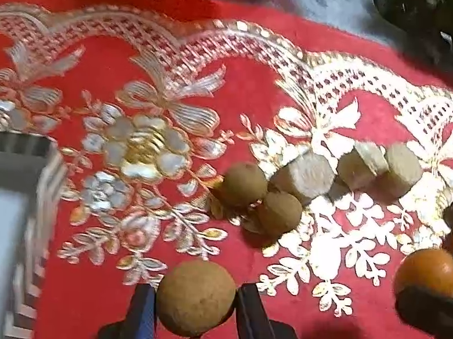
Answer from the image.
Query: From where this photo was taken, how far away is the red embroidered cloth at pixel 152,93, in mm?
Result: Somewhere near 230 mm.
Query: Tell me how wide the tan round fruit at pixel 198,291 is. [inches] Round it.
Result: I'd say 1 in.
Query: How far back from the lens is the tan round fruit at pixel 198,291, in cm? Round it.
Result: It's 11 cm away.
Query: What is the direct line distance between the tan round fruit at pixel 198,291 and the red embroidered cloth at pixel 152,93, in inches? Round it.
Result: Best guess: 6 in.
